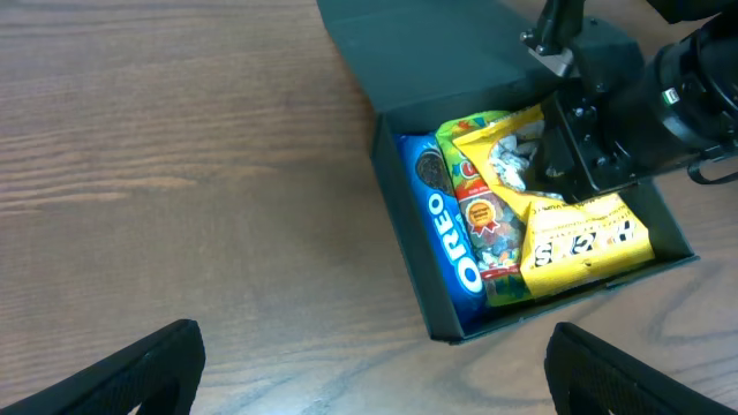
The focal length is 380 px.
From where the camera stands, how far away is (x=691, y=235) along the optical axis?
0.371 meters

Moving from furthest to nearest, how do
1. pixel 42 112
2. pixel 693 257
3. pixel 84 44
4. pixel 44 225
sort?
pixel 84 44, pixel 42 112, pixel 44 225, pixel 693 257

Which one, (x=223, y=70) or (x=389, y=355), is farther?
(x=223, y=70)

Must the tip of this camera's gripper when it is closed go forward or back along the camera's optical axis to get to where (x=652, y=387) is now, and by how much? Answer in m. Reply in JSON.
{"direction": "back", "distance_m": 0.034}

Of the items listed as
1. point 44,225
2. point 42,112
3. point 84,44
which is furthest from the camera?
point 84,44

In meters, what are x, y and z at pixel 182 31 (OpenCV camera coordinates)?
(-0.201, -0.188, 0.396)

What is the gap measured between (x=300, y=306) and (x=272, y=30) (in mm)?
293

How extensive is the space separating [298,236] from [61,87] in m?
0.281

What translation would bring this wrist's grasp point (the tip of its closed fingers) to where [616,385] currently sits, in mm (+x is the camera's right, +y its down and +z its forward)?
(46, -1, -27)

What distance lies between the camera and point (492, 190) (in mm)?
330

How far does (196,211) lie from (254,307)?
0.103m

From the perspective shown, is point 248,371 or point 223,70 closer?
point 248,371

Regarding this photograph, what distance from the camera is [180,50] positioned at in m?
0.389

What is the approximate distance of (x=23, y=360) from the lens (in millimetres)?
294

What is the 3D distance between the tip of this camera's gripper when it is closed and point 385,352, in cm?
23.8

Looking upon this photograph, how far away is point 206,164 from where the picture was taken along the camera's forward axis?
0.353 meters

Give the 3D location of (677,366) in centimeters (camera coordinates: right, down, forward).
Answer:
(27.4, 14.2, 33.2)

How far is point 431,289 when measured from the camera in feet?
0.955

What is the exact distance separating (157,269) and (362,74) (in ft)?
0.810

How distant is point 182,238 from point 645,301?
42.9 centimetres

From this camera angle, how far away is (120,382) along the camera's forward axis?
2.61 inches

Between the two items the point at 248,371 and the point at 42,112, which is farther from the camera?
the point at 42,112

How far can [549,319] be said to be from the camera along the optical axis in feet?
1.099

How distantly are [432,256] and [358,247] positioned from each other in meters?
0.092

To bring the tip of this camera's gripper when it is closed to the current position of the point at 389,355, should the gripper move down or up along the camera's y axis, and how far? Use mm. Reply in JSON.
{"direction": "down", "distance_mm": 91}

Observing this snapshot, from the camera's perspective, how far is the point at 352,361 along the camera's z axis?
0.312 metres

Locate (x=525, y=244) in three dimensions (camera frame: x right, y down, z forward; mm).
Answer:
(127, 30, 308)
